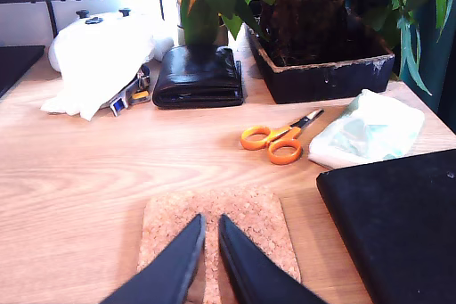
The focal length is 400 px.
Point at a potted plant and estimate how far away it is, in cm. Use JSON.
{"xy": [315, 52], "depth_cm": 46.4}
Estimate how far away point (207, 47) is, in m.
0.492
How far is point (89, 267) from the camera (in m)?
0.270
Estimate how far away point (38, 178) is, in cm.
35.0
